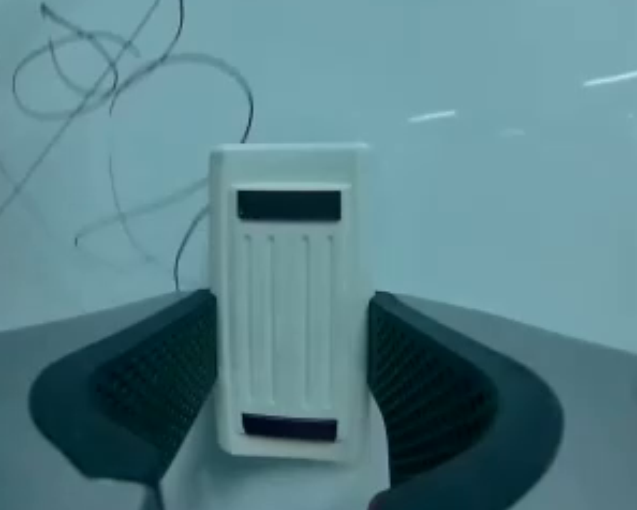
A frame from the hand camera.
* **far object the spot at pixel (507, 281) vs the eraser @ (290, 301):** the spot at pixel (507, 281)
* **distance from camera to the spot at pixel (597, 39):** 4.1 in
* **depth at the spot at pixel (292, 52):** 4.6 in
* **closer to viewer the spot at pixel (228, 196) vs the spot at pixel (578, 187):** the spot at pixel (228, 196)
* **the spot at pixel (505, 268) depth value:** 5.2 in
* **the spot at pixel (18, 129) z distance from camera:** 5.4 in
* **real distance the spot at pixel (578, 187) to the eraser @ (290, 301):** 5.1 in
